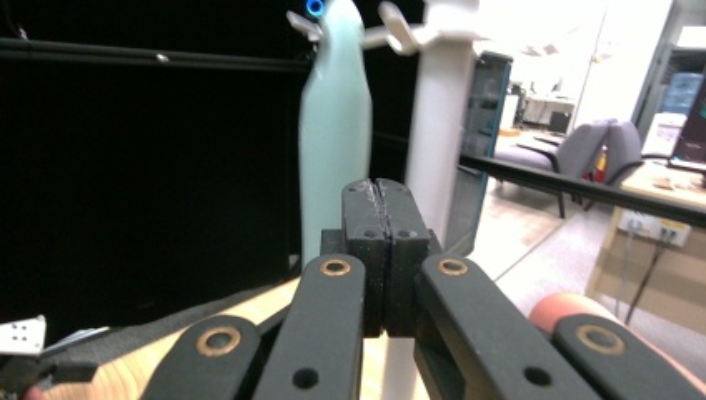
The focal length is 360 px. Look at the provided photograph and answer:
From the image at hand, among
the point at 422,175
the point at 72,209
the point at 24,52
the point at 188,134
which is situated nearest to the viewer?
the point at 422,175

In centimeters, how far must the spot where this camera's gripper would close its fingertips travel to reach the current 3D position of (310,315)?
5.7

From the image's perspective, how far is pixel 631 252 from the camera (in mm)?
1226

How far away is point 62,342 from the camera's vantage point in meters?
1.100

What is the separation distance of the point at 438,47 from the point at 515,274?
2.181 m

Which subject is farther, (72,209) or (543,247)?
(543,247)

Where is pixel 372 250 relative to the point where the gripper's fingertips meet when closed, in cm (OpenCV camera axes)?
(-0.4, 0.5, -3.2)

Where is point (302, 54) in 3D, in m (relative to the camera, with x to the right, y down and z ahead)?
(-0.177, -0.518, 1.287)

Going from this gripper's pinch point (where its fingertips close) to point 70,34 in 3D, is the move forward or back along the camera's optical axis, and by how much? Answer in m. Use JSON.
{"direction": "forward", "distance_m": 0.722}

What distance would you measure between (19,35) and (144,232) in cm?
57.6

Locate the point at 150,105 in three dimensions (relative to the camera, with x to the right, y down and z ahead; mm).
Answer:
(-566, -264, 1012)

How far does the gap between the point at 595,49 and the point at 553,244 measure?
301.9 cm

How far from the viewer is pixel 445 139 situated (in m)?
0.143

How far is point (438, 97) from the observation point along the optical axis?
0.448 feet

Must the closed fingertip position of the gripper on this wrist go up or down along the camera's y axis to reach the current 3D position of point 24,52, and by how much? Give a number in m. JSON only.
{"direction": "up", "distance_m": 0.323}

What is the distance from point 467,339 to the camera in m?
0.054

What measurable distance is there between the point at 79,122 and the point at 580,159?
119.65 inches

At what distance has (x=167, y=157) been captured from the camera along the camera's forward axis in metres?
1.094

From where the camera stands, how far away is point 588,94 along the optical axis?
13.996 feet

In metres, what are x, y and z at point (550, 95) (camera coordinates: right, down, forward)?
(2.514, -1.317, 4.561)

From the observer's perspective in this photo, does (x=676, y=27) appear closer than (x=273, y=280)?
No

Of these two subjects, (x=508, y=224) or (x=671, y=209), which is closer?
(x=671, y=209)

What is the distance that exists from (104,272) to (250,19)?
0.895 metres

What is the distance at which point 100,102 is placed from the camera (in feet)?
3.043

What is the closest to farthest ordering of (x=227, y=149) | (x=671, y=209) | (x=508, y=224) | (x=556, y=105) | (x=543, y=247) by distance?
(x=671, y=209) < (x=227, y=149) < (x=543, y=247) < (x=508, y=224) < (x=556, y=105)

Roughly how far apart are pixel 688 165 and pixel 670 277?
0.433 m

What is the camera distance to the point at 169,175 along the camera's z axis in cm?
111.9
